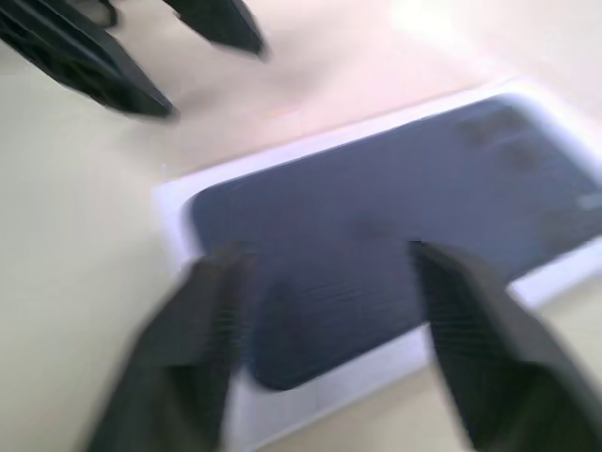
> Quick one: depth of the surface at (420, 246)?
0.094 m.
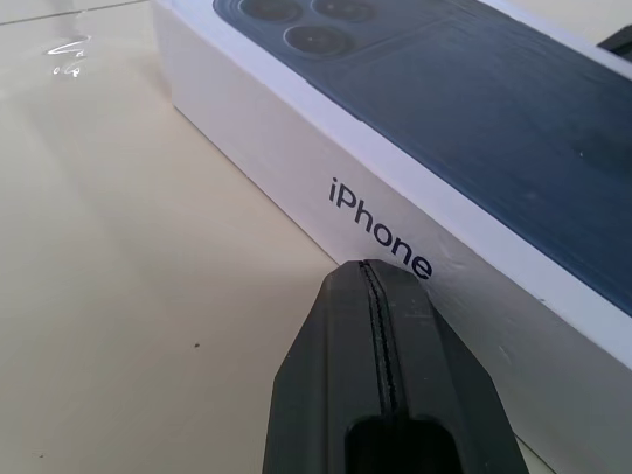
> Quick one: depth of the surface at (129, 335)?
0.095 m.
